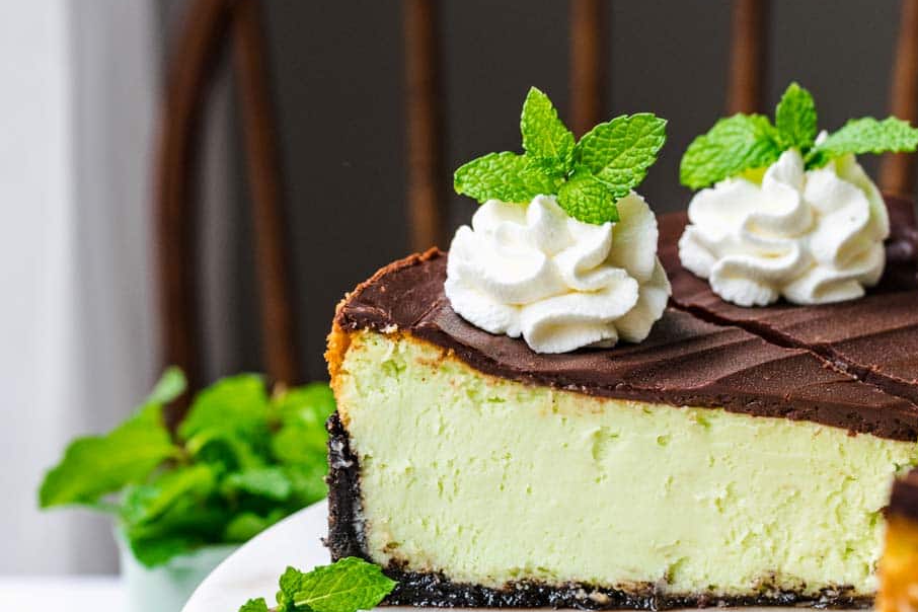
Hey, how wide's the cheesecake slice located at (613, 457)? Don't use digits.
seven centimetres
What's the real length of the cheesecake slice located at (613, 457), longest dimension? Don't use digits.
eleven centimetres
